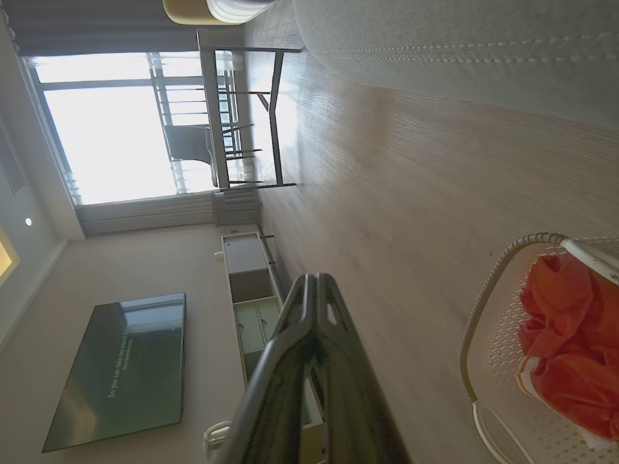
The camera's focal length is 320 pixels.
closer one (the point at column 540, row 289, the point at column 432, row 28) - the point at column 432, row 28
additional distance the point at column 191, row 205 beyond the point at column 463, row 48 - 3.6 m
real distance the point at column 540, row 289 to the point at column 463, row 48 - 0.3 m
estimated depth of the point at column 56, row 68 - 3.1 m
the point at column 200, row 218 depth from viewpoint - 3.8 m
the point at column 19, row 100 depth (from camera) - 3.0 m
